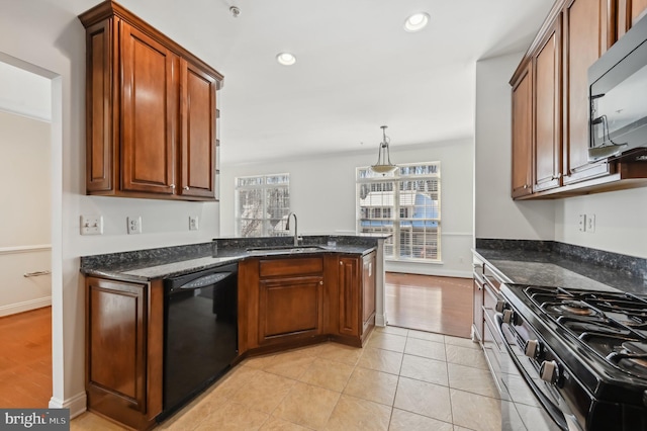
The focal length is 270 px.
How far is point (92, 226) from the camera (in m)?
1.833
